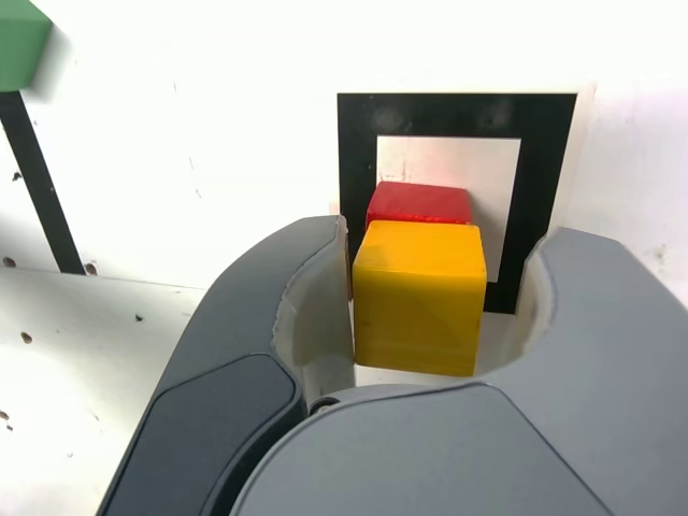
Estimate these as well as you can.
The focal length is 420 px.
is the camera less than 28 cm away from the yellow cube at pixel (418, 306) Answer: Yes
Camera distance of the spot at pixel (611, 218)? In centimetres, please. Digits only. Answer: 18.3
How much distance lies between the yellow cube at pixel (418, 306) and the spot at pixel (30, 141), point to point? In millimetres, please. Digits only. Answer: 236
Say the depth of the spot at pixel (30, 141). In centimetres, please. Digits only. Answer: 23.1
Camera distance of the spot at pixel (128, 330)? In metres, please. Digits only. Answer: 0.283
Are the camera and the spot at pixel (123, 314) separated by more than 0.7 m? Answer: No
